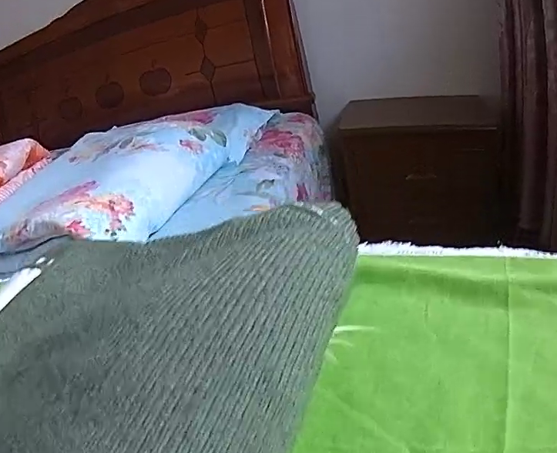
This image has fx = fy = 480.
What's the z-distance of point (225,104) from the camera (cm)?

163.8 cm

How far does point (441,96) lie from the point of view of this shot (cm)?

155.3 cm

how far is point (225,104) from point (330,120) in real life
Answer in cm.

37.4 cm

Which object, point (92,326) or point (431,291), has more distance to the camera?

Point (431,291)

